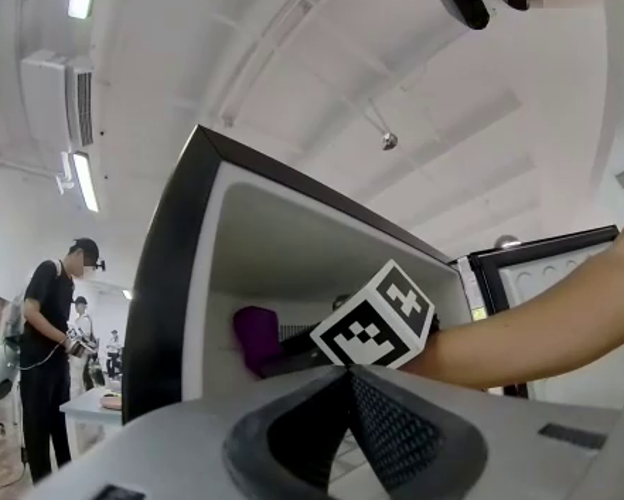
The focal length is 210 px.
[request] Work out how far the cloth @ x=258, y=337 is from the camera's viewpoint. Report lengths in m. Number only.
[reply] 0.25
[request] Compute the depth of the spot at pixel x=347, y=330 in camera coordinates. Report lengths in m. Number only.
[reply] 0.15
[request] What margin of depth does the spot at pixel x=364, y=150 have over the spot at pixel x=211, y=153? Report lengths in m. Number only.
[reply] 2.73
